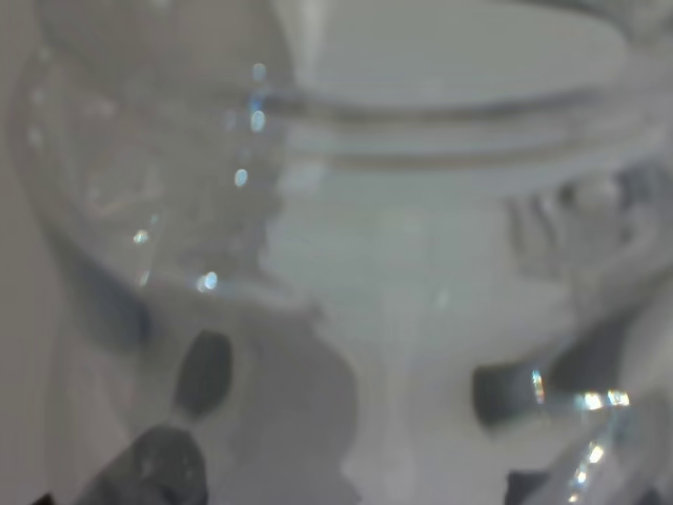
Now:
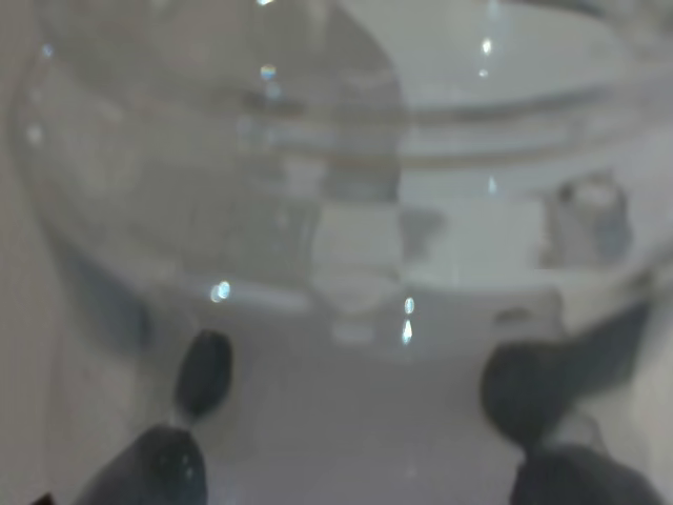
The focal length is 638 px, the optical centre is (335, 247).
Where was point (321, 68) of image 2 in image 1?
[259, 15]
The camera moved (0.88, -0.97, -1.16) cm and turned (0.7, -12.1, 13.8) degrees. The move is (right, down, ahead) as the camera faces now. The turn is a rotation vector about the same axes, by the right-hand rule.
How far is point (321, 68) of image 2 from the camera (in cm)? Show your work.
In image 1: (259, 15)
Lens distortion: small
Corrected for the turn = (259, 15) rotated by (-0.7, 12.1, -13.8) degrees = (342, 35)
Parallax in y = 35 − 68 = -33 px
Pixels from centre = 35 − 247 = -212 px
Depth = (focal length × move down − pixels from centre × move ahead) ÷ parallax = (638 × (-0.97) − (-212) × (-1.16)) ÷ (-33) = (-618.86 − 245.92) ÷ (-33) = -864.78 ÷ (-33) = 26.2 cm
